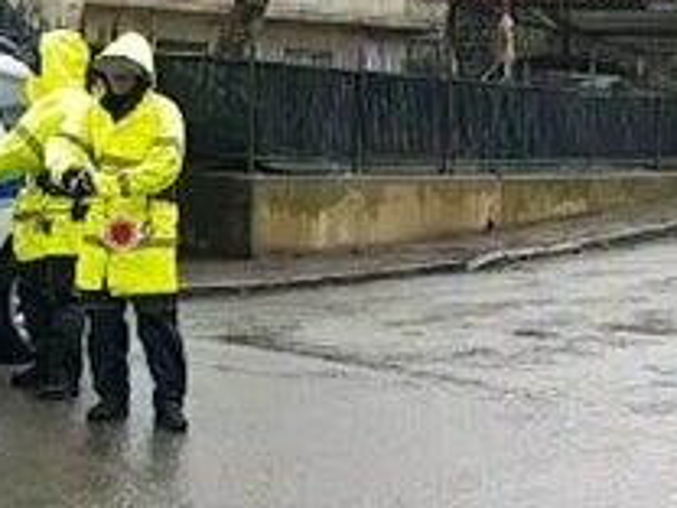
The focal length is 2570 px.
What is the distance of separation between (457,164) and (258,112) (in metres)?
4.00

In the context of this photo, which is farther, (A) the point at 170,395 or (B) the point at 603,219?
(B) the point at 603,219

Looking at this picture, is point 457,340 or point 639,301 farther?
point 639,301

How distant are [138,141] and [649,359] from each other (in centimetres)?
509

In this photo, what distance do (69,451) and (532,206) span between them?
52.5ft

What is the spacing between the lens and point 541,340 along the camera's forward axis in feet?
54.0

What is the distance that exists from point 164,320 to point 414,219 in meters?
12.1

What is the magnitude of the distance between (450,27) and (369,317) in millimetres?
21887

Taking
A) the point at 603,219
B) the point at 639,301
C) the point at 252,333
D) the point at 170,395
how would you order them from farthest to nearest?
the point at 603,219 > the point at 639,301 > the point at 252,333 > the point at 170,395

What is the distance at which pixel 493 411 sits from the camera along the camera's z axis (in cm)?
1290

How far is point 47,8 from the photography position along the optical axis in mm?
33459

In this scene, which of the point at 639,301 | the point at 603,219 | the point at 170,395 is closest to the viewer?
the point at 170,395

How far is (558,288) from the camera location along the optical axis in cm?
2048

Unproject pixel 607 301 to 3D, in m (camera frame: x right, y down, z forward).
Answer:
(2.04, 0.36, 19.44)

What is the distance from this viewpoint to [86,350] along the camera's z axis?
41.6 feet

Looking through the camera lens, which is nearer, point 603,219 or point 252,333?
point 252,333

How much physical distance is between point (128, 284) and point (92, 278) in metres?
0.18

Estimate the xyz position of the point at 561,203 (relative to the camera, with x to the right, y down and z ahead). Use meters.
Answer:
(2.38, -0.54, 27.38)

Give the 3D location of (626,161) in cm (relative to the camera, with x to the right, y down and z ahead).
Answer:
(330, -106, 2934)

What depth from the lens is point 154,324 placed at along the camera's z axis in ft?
38.2

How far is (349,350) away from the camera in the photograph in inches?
600

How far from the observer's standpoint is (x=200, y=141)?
2116cm

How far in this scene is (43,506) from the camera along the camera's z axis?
9646mm
